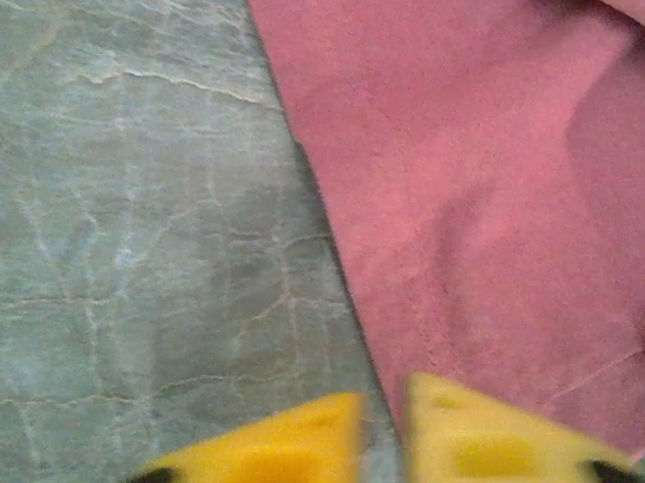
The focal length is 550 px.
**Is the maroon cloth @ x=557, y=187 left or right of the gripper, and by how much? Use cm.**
Right 5 centimeters

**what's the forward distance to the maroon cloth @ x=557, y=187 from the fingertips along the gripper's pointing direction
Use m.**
About 0.07 meters

